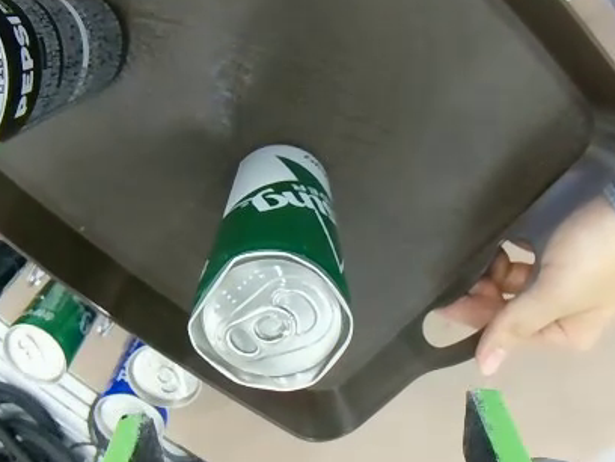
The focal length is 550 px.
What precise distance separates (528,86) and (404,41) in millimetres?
76

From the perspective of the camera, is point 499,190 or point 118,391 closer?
point 499,190

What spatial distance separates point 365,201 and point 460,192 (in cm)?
5.6

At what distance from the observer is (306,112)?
11.50 inches

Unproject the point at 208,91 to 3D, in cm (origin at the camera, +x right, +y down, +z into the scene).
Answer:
(-5.4, -7.5, 28.6)

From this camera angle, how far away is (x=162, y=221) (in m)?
0.32

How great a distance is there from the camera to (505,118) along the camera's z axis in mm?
293

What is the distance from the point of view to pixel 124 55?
0.28m

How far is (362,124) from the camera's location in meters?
0.29

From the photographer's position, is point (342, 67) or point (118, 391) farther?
point (118, 391)

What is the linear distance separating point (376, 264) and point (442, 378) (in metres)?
0.24

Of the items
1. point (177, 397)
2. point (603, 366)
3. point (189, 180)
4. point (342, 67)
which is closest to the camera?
point (342, 67)

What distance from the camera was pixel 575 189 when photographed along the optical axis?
301mm

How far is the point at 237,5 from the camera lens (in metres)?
0.27

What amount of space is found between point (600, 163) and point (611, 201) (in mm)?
54

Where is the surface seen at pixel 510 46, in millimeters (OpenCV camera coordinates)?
(110, -103, 276)

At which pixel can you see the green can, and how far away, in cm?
(272, 281), 18.3 cm

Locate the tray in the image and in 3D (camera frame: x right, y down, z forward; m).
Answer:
[324, 55], at (0.008, -0.092, 0.278)

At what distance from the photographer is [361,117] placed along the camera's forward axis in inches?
11.54
